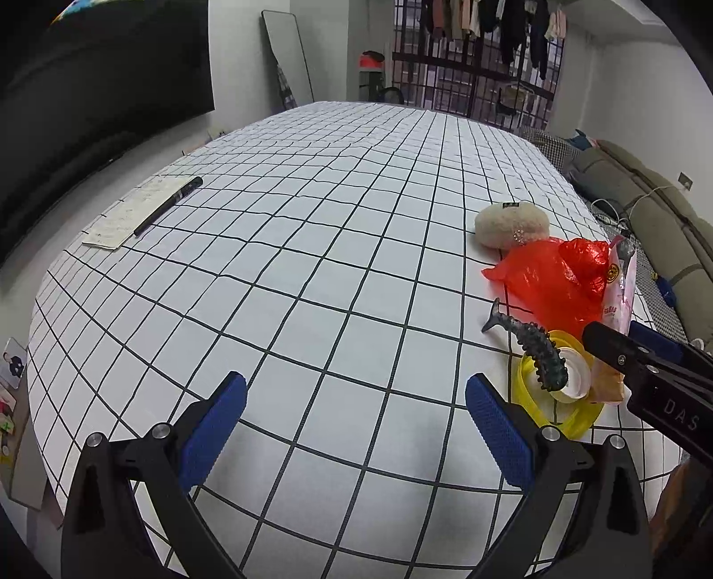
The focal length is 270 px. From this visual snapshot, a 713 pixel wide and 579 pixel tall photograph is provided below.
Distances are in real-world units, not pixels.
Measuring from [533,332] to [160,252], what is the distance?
33.4cm

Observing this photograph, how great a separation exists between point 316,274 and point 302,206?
0.112 metres

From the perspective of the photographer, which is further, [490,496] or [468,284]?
[468,284]

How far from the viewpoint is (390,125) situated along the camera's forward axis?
1.885 feet

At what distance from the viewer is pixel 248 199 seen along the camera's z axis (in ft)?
0.971

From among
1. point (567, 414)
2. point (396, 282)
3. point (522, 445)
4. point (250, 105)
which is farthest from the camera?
point (250, 105)

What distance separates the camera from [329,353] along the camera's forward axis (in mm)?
166

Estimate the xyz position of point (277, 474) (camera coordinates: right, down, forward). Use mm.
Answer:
(-41, 91, 115)

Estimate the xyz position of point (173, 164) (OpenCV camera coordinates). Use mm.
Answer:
(-381, -278, 423)

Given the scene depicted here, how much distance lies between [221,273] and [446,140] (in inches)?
21.64

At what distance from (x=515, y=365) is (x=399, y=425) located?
9.2 cm

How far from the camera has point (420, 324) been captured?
0.184 metres

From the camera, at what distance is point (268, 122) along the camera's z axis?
23.94 inches

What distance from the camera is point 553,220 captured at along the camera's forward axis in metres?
0.309

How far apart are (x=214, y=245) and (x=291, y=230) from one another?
0.258ft

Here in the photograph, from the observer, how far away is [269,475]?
11.5 cm

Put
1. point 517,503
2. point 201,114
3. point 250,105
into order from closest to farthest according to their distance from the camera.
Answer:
point 517,503
point 201,114
point 250,105

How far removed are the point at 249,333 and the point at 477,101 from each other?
13.552ft

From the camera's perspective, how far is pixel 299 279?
0.208 metres

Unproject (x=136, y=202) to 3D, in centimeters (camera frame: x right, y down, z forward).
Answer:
(-34.5, -14.9, 30.3)

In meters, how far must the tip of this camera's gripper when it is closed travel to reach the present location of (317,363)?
0.039

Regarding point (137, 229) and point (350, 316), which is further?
point (137, 229)

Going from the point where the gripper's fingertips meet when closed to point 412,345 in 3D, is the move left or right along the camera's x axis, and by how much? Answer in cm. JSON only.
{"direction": "right", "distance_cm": 3.6}

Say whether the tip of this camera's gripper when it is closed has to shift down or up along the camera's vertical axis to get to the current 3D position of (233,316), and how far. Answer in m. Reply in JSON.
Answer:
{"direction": "up", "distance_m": 0.022}

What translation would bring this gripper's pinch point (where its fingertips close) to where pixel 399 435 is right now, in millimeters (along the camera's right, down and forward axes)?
(23, 39, 2)

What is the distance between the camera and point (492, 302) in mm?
200

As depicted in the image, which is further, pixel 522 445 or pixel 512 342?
pixel 512 342
